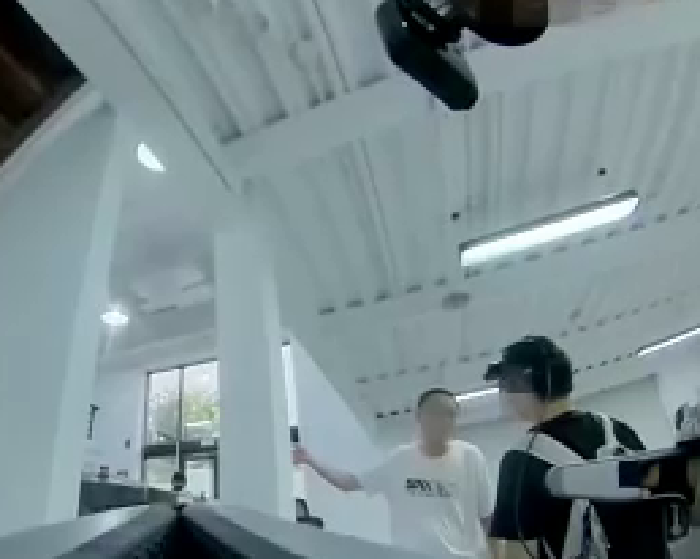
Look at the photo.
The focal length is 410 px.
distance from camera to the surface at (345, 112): 192 cm
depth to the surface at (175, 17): 141 cm
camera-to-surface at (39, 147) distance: 148 cm
